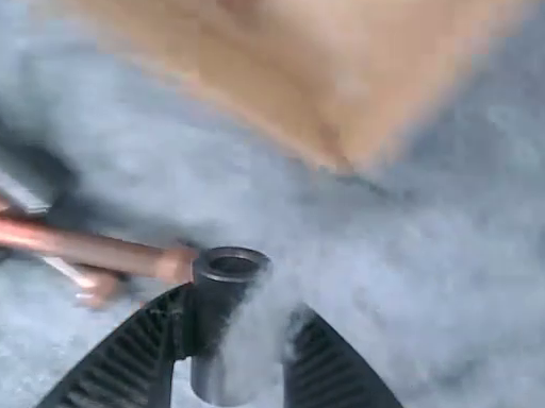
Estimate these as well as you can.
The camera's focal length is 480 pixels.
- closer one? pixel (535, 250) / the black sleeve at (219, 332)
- The black sleeve at (219, 332)
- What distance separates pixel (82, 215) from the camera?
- ~16 cm
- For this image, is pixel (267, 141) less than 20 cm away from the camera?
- Yes
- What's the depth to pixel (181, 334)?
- ~11 cm
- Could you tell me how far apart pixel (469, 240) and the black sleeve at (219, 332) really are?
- ~9 cm
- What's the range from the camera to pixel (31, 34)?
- ~14 cm
